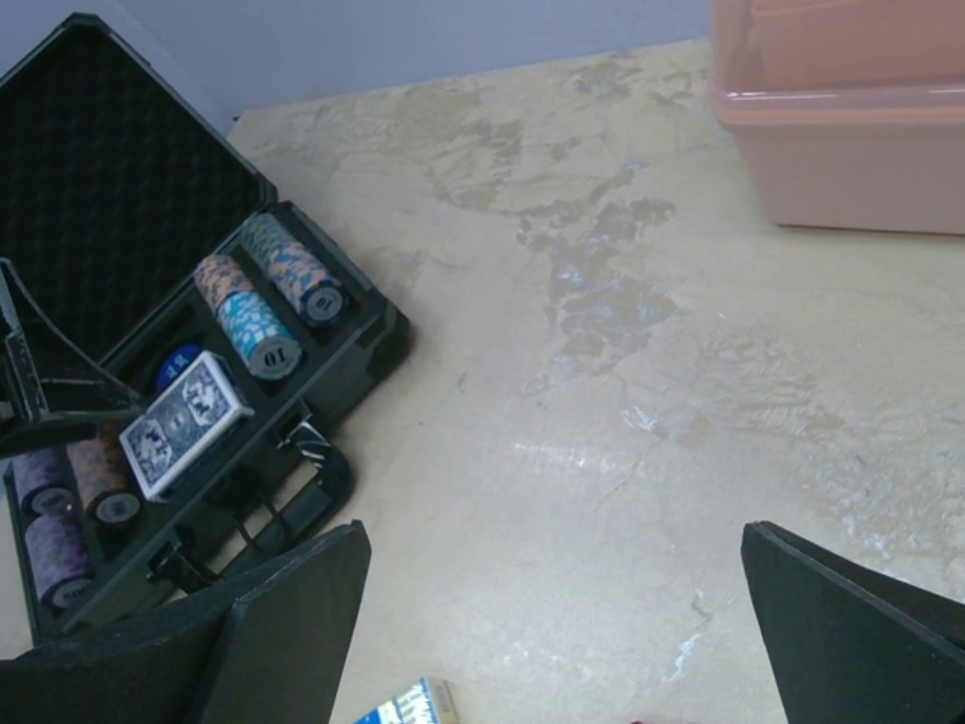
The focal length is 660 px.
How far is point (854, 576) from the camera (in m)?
0.100
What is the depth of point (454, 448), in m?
0.445
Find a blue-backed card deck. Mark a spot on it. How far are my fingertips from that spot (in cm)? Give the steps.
Where the fingertips would meet: pixel (554, 531), depth ~ 14.6 cm
Blue-backed card deck: pixel (195, 411), depth ~ 46.1 cm
Ahead = object depth - fingertip depth = 46.1 - 14.6 = 31.5 cm
Right of the fingertips ~ -26.0 cm
Down from the fingertips ~ -0.7 cm
Total distance = sqrt(ahead**2 + right**2 + down**2) = sqrt(31.5**2 + (-26.0)**2 + (-0.7)**2) = 40.9 cm
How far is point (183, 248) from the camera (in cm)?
58.4
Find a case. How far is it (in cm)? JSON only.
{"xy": [112, 189], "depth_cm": 56.4}
